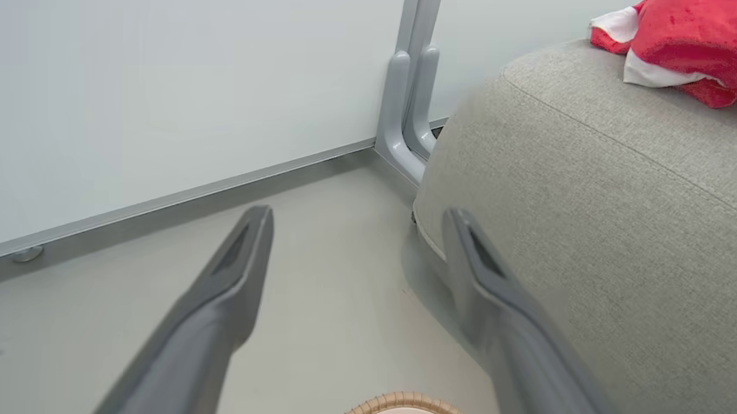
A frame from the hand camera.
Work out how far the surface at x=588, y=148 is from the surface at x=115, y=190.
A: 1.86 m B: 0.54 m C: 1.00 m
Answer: B
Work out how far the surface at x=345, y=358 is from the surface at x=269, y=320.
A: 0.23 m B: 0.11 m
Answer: B
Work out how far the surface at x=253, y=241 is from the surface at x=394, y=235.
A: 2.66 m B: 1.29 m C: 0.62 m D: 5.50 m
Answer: C
